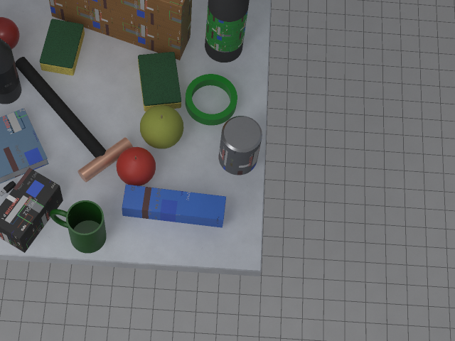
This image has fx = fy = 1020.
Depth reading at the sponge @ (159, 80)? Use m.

About 1.96 meters.

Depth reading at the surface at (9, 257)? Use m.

About 1.85 meters.

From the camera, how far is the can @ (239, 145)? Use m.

About 1.83 meters.

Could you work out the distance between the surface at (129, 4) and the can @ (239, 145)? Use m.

About 0.34 meters.

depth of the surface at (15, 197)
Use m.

About 1.80 meters.

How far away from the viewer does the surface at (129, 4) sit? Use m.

About 1.90 meters.

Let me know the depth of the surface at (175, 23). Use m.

About 1.90 meters.

